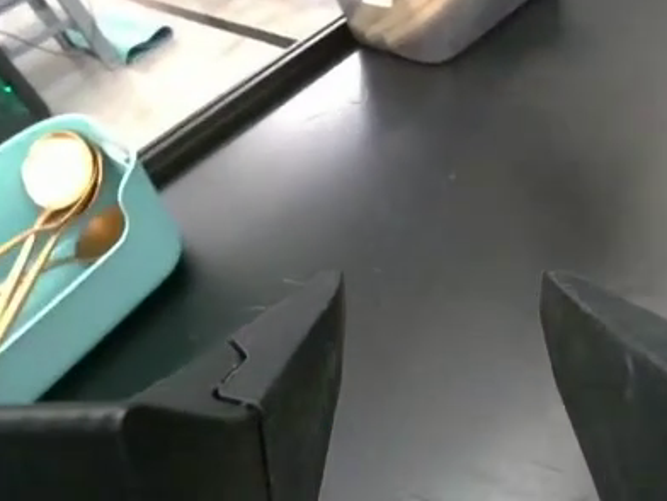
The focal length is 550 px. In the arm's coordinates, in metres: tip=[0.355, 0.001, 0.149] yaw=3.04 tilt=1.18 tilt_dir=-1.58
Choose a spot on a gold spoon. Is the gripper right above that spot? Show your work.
Gold spoon: pixel (102, 234)
Spot straight below the gripper: below the picture
Offset right in the picture ≈ -0.246 m
Offset up in the picture ≈ 0.195 m
Picture right, in the arm's axes = (cos(yaw), sin(yaw)) = (cos(3.04), sin(3.04)) = (-0.995, 0.101)
Picture up, in the arm's axes = (-sin(yaw), cos(yaw)) = (-0.101, -0.995)
Move = offset right × picture right + offset up × picture up = -0.246 × (-0.995, 0.101) + 0.195 × (-0.101, -0.995) = (0.225, -0.219) m
Goal = tip + move = (0.355, 0.001) + (0.225, -0.219) = (0.580, -0.218) m
Distance to move = √(0.225² + (-0.219)²) = 0.314 m
Lined up (within 0.02 m)? 0.314 ≥ 0.02, so no
